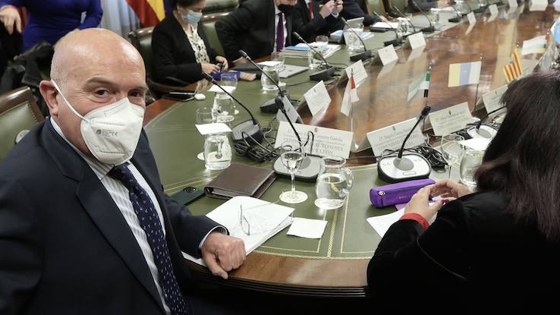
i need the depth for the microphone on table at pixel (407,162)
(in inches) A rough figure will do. 75 inches, roughly.
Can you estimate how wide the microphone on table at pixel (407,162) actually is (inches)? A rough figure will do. It measures about 6 inches.
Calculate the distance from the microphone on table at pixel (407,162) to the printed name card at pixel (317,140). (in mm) Just about 270 millimeters.
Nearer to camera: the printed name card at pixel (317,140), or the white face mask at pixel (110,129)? It's the white face mask.
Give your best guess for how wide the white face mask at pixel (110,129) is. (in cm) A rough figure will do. About 13 centimeters.
